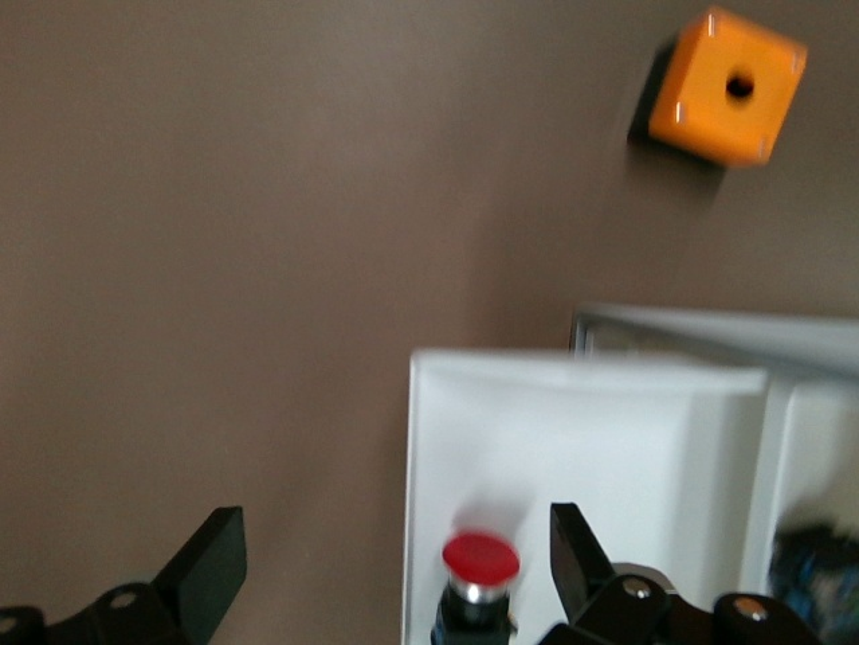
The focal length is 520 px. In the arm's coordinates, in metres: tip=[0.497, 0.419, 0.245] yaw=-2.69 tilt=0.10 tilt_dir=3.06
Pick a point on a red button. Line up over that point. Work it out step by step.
Red button: pixel (481, 558)
Spot straight below the gripper: (389, 349)
Offset right in the image ≈ 0.042 m
Offset up in the image ≈ -0.068 m
Image right, in the arm's axes = (cos(yaw), sin(yaw)) = (cos(-2.69), sin(-2.69)) = (-0.900, -0.436)
Image up, in the arm's axes = (-sin(yaw), cos(yaw)) = (0.436, -0.900)
Move = offset right × image right + offset up × image up = 0.042 × (-0.900, -0.436) + (-0.068) × (0.436, -0.900) = (-0.067, 0.043) m
New position = tip + move = (0.497, 0.419) + (-0.067, 0.043) = (0.430, 0.462) m
Distance to move = √((-0.067)² + 0.043²) = 0.080 m
Already lined up (within 0.02 m)? 0.080 ≥ 0.02, so no
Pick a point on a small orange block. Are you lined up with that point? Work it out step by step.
Small orange block: pixel (734, 73)
Spot straight below the gripper: (389, 349)
Offset right in the image ≈ 0.237 m
Offset up in the image ≈ 0.192 m
Image right, in the arm's axes = (cos(yaw), sin(yaw)) = (cos(-2.69), sin(-2.69)) = (-0.900, -0.436)
Image up, in the arm's axes = (-sin(yaw), cos(yaw)) = (0.436, -0.900)
Move = offset right × image right + offset up × image up = 0.237 × (-0.900, -0.436) + 0.192 × (0.436, -0.900) = (-0.130, -0.276) m
New position = tip + move = (0.497, 0.419) + (-0.130, -0.276) = (0.367, 0.143) m
Distance to move = √((-0.130)² + (-0.276)²) = 0.305 m
Lined up (within 0.02 m)? 0.305 ≥ 0.02, so no
